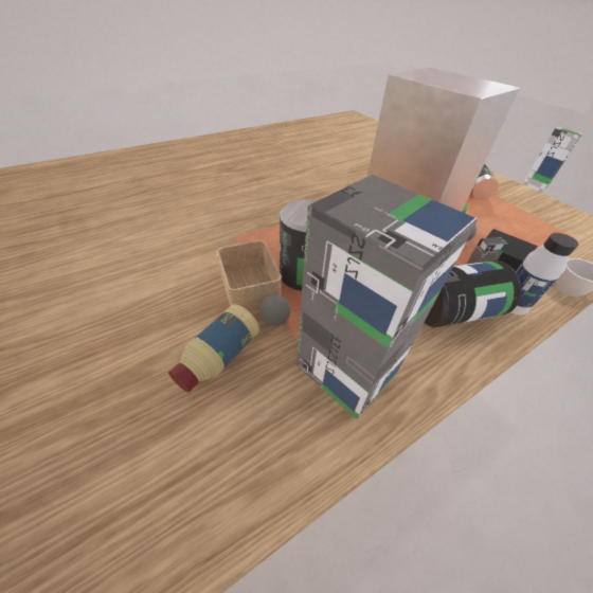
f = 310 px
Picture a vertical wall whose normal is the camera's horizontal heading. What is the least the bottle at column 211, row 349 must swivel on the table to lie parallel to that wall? 56 deg
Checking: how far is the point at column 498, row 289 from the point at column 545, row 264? 6.9 cm
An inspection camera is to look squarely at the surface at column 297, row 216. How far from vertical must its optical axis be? 0 deg
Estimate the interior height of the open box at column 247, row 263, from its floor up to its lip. 4.4 cm
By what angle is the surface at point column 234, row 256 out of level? 90 deg
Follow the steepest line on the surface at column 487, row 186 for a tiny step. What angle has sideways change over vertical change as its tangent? 0 deg
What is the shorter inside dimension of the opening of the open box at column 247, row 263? 6.5 cm
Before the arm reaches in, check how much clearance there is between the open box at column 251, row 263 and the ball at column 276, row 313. 0.5 cm
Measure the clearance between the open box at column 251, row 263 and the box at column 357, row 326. 8.6 cm
